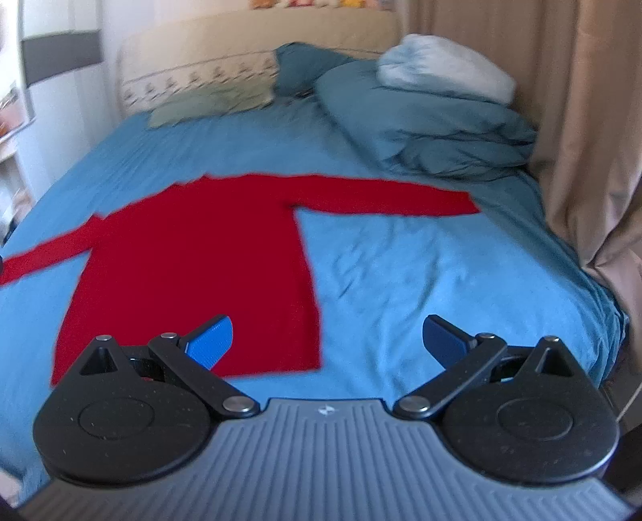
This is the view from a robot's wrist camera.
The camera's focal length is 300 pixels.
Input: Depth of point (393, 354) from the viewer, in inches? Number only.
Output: 15.2
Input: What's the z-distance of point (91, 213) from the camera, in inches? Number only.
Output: 29.0
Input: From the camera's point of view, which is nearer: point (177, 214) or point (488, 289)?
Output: point (488, 289)
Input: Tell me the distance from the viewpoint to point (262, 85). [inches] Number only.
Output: 58.8
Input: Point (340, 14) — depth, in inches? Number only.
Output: 54.8
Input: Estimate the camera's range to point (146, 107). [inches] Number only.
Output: 55.1
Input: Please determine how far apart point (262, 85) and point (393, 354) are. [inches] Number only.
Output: 65.5
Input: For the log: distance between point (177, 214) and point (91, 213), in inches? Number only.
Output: 15.5
